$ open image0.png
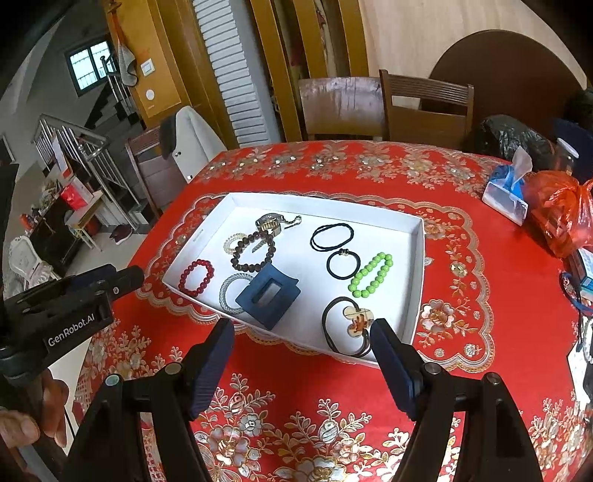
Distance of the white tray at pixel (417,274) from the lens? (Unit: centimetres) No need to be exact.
roughly 26 cm

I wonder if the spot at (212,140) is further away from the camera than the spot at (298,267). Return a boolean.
true

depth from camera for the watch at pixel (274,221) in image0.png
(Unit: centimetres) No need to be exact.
roughly 35 cm

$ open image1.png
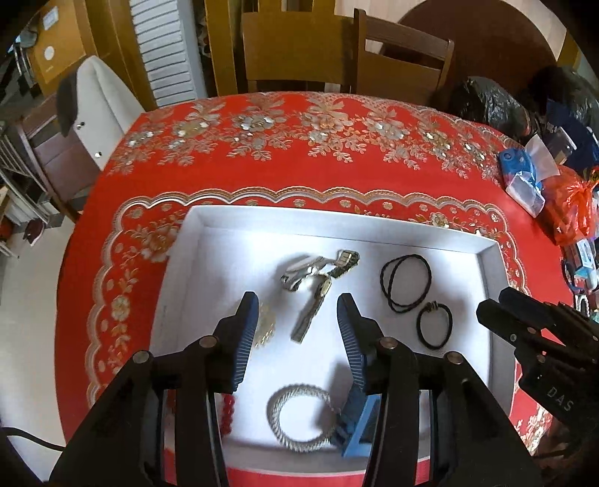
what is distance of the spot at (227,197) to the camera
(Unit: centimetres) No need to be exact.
roughly 24 cm

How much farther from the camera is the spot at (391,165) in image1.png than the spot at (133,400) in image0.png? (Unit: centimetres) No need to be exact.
22 cm

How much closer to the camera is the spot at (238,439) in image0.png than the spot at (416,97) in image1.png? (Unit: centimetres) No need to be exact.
45 cm

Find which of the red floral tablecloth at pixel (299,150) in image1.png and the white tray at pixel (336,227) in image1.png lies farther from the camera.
the red floral tablecloth

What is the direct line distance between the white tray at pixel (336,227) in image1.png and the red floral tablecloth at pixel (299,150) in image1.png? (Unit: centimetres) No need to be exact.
roughly 13 cm

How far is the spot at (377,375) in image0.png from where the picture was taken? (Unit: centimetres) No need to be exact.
roughly 21 cm

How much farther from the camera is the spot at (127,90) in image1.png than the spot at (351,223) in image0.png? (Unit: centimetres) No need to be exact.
8 cm

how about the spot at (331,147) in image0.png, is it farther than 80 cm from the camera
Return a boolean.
false

